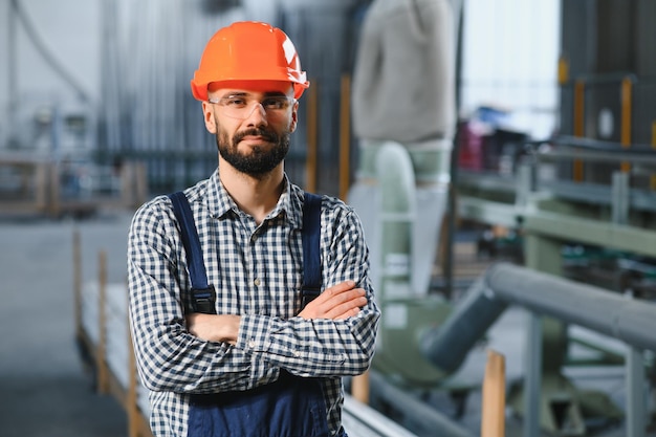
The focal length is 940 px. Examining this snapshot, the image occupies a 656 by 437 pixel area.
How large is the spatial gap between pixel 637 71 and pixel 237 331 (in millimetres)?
8722

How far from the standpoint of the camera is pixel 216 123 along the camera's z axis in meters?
1.81

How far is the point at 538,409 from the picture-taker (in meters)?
3.98

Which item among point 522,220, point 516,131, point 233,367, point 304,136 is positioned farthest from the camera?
point 304,136

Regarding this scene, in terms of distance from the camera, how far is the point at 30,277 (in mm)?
9719

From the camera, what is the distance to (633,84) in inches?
333

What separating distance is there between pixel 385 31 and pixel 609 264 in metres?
3.19

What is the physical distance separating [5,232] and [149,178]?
454 centimetres

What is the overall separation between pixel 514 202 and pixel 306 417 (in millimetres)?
5407

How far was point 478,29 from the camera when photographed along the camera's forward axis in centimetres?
1527

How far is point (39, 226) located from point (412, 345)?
938 cm

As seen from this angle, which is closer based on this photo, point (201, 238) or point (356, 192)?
point (201, 238)

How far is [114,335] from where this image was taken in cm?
539

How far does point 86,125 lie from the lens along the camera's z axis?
16.1m

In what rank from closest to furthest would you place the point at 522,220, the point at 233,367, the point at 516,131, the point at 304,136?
the point at 233,367 < the point at 522,220 < the point at 516,131 < the point at 304,136

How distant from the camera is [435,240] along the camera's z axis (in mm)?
5930

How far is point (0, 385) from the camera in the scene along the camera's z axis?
20.0ft

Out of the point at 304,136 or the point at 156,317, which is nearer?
the point at 156,317

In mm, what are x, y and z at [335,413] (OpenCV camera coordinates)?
(16, 385, 1858)

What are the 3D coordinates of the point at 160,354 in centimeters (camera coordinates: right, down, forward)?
(-31, 25, 175)

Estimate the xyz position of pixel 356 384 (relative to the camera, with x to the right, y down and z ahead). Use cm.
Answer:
(11, 62, 352)

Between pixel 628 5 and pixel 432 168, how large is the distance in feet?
15.6

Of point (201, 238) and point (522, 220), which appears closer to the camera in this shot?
point (201, 238)
